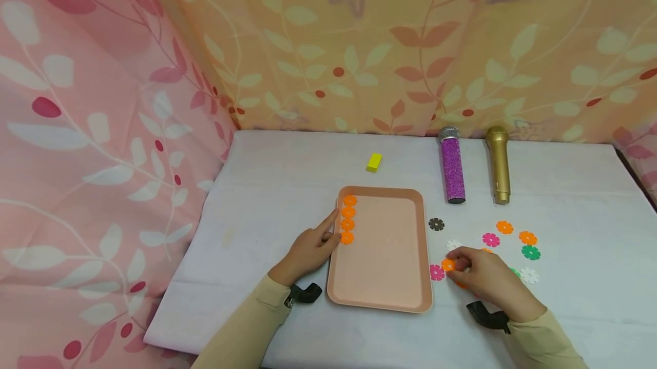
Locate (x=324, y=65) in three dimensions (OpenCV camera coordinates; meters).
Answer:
(-0.010, -0.281, 0.511)

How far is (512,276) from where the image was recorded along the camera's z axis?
0.38m

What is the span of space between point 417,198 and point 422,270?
0.17 metres

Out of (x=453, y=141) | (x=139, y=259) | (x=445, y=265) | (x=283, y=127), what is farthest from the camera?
(x=283, y=127)

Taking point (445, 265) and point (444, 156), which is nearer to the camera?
point (445, 265)

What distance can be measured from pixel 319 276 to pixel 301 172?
0.30 m

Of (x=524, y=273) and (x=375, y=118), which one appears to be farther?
(x=375, y=118)

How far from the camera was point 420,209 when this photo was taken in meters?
0.52

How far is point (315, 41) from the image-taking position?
46.8cm

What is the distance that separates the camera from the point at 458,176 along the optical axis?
1.821ft

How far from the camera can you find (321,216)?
1.885ft

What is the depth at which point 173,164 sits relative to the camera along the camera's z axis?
0.49 meters

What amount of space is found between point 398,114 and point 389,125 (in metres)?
0.05

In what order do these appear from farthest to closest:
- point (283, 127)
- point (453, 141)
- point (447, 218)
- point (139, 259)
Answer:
point (283, 127) > point (453, 141) > point (447, 218) > point (139, 259)

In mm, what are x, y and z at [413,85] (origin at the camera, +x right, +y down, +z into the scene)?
(183, -239, 521)

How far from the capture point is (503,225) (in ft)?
1.70

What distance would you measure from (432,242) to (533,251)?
0.19 metres

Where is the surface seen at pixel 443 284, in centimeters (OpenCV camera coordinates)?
(22.1, 21.5, 46.6)

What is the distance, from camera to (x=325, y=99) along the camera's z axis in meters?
0.60

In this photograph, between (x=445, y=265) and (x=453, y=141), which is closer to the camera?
(x=445, y=265)

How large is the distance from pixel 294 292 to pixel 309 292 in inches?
1.08

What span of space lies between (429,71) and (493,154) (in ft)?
0.95

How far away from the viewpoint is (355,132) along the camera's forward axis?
2.312 ft
